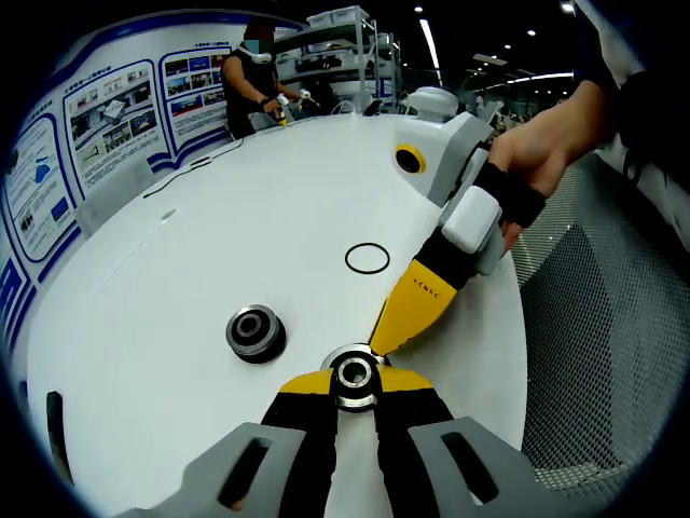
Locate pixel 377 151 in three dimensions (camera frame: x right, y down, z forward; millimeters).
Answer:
(68, -281, 515)

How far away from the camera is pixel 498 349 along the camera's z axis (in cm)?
14.0

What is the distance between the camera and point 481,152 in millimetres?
112

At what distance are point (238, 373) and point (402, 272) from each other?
165 mm

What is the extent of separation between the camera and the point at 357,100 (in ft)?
6.51

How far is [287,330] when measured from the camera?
16.9 centimetres

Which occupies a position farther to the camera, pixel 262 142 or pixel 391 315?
pixel 262 142

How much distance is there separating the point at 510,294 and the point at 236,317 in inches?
9.42

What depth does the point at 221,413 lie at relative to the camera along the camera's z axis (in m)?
0.12

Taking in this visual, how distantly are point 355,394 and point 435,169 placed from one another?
0.16 metres

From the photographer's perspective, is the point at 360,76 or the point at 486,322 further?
the point at 360,76

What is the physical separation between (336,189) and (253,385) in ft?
0.99

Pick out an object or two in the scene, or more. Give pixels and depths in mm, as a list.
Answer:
- wheel [355,376]: 129 mm

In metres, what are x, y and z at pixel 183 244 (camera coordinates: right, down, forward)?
(-0.250, -0.031, 0.277)

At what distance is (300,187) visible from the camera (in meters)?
0.37

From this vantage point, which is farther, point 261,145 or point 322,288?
point 261,145

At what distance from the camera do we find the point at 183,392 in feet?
0.41

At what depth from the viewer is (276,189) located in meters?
0.38
